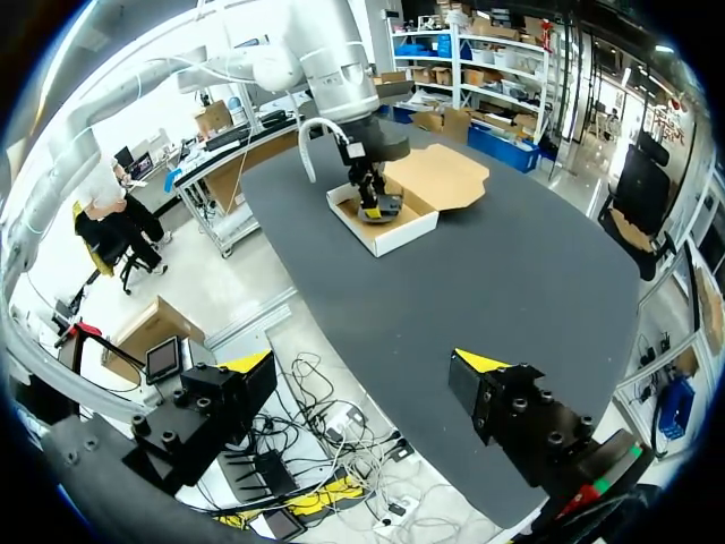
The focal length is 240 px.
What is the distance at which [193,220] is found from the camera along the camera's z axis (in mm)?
2087

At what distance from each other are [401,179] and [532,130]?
260.0 centimetres

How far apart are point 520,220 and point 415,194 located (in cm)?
24.8

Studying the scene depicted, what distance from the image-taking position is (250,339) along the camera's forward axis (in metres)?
1.08

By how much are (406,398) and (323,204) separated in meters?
0.45

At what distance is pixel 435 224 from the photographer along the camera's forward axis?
1.461 ft

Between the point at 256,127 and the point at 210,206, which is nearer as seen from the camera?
the point at 256,127

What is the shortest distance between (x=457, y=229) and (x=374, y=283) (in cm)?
20.4

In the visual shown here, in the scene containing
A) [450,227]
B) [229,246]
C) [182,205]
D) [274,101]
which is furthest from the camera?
[182,205]

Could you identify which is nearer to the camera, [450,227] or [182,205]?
[450,227]

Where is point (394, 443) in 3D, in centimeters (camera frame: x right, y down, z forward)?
(11.9, 68.8, 77.8)

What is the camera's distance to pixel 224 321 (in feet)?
4.11

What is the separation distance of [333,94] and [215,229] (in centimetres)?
159.1

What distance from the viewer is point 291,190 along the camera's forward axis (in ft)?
1.99

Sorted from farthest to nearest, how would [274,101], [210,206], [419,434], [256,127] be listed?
1. [274,101]
2. [210,206]
3. [256,127]
4. [419,434]

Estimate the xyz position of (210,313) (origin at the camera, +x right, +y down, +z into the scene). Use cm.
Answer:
(-100.8, 26.5, 130.2)

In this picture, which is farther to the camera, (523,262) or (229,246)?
(229,246)

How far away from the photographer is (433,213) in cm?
42.3

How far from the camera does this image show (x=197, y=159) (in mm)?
1181

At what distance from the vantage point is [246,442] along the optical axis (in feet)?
2.38

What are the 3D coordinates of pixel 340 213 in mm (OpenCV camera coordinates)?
(-51, -121, 480)

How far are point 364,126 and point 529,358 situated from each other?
434mm

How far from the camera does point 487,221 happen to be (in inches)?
17.64
